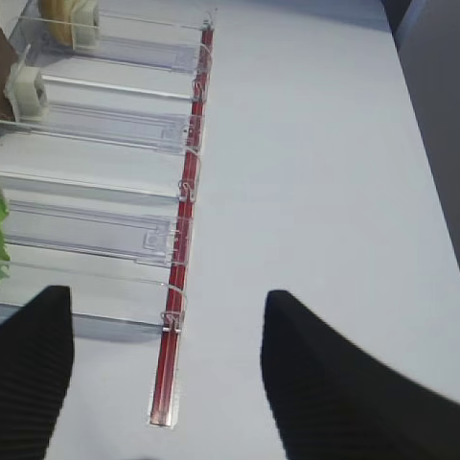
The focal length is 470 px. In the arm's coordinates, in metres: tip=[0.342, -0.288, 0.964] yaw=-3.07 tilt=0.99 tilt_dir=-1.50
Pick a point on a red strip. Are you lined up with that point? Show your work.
Red strip: at (168, 354)
Going straight down, the gripper lands at: (170, 433)
Offset right in the image ≈ -0.001 m
Offset up in the image ≈ 0.044 m
Image right, in the arm's axes = (cos(yaw), sin(yaw)) = (cos(-3.07), sin(-3.07)) = (-0.997, -0.072)
Image up, in the arm's axes = (-sin(yaw), cos(yaw)) = (0.072, -0.997)
Move = offset right * image right + offset up * image up = -0.001 * (-0.997, -0.072) + 0.044 * (0.072, -0.997) = (0.004, -0.044) m
Goal = tip + move = (0.342, -0.288) + (0.004, -0.044) = (0.346, -0.332) m
Length of the move = sqrt(0.004^2 + (-0.044)^2) = 0.044 m
Lined up (within 0.02 m)? 0.044 >= 0.02, so no
